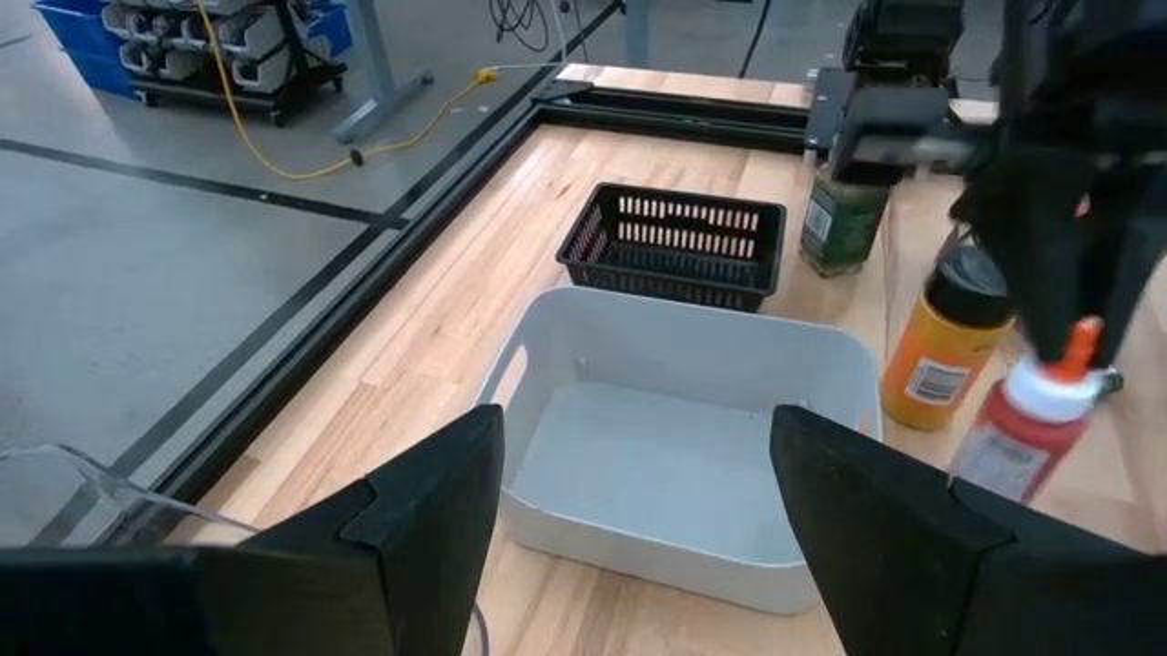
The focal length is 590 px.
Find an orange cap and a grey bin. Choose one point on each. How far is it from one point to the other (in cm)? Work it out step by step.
Orange cap: at (1067, 372), depth ≈ 21.7 cm
Grey bin: at (650, 381), depth ≈ 39.2 cm
Offset in the image plane ≈ 13.9 cm
Depth offset = 39.2 - 21.7 = 17.5 cm
Straight-line distance = √(offset in the image plane² + depth offset²) = √(13.9² + 17.5²) = 22.3 cm
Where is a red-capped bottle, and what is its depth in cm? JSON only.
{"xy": [1031, 421], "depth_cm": 23.2}
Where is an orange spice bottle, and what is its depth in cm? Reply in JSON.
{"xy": [961, 316], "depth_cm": 31.0}
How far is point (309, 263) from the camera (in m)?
1.940
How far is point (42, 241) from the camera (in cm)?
208.3
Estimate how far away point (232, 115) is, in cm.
271.5
